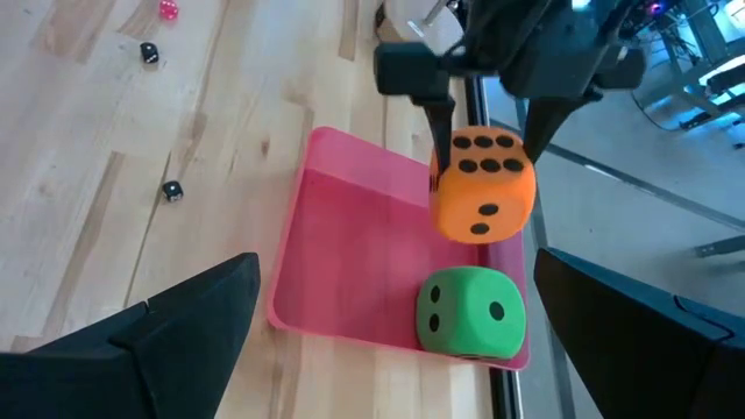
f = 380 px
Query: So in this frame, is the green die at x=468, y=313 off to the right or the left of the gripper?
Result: Right.
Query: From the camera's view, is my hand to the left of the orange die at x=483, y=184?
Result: Yes.
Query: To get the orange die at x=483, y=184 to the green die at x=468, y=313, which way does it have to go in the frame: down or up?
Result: Down.
